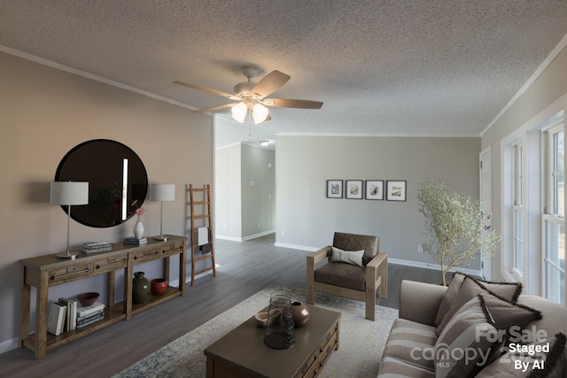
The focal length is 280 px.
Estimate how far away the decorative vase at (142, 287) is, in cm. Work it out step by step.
Opposite edges: (141, 271), (141, 303)
True size: about 38.8 cm
Apparent size = 303 - 271 = 32 px
Depth = focal length * true size / apparent size = 280 * 38.8 / 32 = 339.5 cm
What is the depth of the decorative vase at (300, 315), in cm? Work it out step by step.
Opposite edges: (295, 300), (300, 327)
True size: about 21.1 cm
Apparent size = sqrt((300 - 295)^2 + (327 - 300)^2) = 27 px
Depth = focal length * true size / apparent size = 280 * 21.1 / 27 = 218.8 cm
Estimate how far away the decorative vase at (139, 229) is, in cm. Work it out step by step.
Opposite edges: (139, 219), (139, 239)
True size: about 23.4 cm
Apparent size = 239 - 219 = 20 px
Depth = focal length * true size / apparent size = 280 * 23.4 / 20 = 327.6 cm
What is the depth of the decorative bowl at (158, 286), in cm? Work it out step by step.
Opposite edges: (150, 285), (168, 285)
True size: about 23.1 cm
Apparent size = 168 - 150 = 18 px
Depth = focal length * true size / apparent size = 280 * 23.1 / 18 = 359.3 cm
